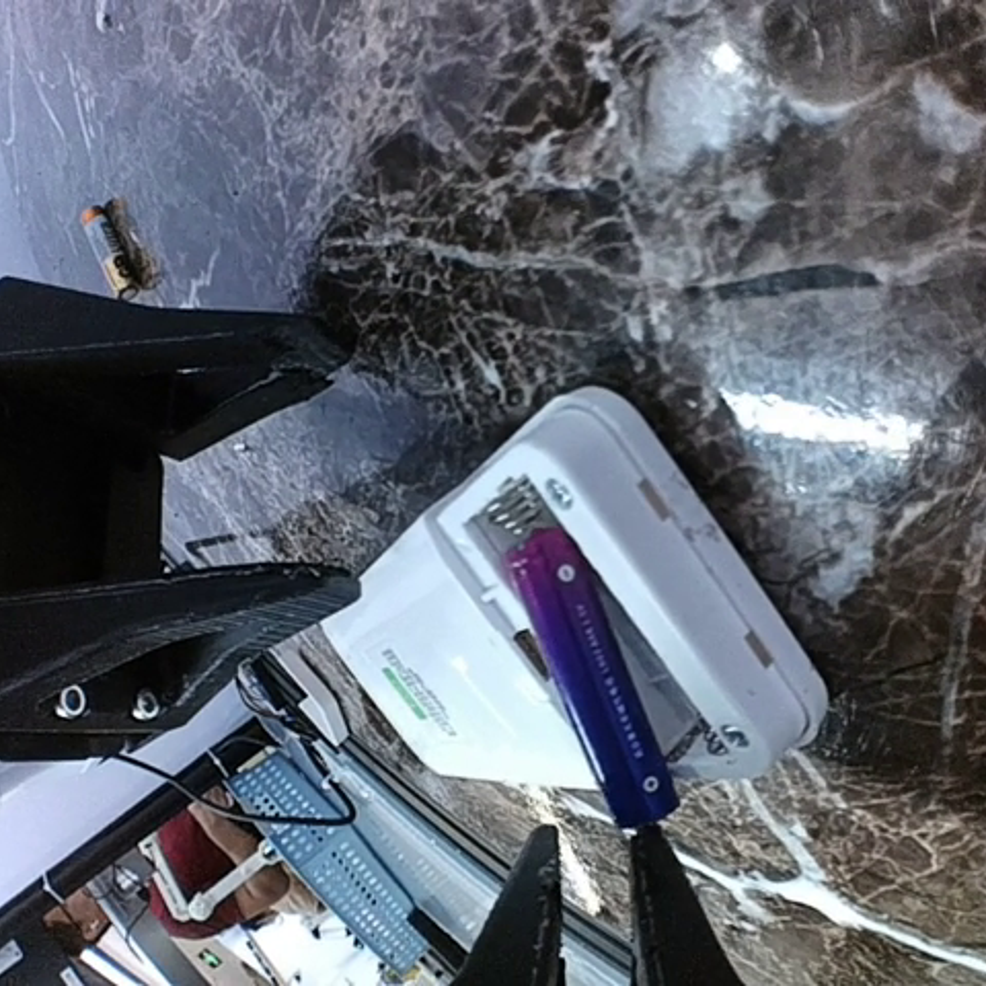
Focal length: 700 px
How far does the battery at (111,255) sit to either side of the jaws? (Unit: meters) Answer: Left: 0.181 meters.
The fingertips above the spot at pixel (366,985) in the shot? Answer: Yes.
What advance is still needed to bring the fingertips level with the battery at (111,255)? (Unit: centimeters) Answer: Approximately 16.6 centimeters.
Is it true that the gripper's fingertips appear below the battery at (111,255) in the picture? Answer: Yes.
